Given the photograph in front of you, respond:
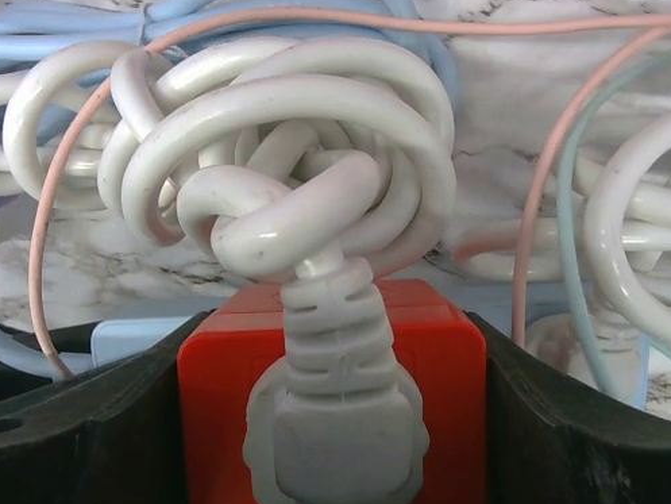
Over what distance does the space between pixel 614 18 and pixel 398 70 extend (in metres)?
0.08

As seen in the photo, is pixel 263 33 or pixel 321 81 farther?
pixel 263 33

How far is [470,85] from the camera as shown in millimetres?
168

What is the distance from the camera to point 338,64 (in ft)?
0.35

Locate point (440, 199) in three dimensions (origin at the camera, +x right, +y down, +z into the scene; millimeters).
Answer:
(21, -10, 104)

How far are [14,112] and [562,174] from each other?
140 millimetres

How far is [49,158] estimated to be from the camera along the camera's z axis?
14.8cm

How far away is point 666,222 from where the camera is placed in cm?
12.5

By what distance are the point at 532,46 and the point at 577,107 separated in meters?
0.03

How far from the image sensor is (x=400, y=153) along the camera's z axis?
0.335 feet

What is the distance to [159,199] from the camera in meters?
0.11

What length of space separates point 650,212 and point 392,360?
83 mm

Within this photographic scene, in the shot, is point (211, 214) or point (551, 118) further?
point (551, 118)

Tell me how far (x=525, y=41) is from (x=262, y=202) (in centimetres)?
11.5

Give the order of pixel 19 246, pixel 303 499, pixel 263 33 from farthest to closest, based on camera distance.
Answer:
pixel 19 246, pixel 263 33, pixel 303 499

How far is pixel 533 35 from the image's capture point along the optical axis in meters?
0.16

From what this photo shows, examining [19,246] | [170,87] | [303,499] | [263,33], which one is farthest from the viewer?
[19,246]

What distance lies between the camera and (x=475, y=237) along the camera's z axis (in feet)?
0.59

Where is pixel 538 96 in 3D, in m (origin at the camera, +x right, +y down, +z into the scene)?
(0.064, -0.049, 0.163)

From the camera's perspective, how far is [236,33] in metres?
0.17

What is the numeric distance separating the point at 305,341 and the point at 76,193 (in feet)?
0.33

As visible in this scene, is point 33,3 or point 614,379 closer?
point 614,379

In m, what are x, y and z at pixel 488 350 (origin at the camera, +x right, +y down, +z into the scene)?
(0.031, 0.020, 0.106)
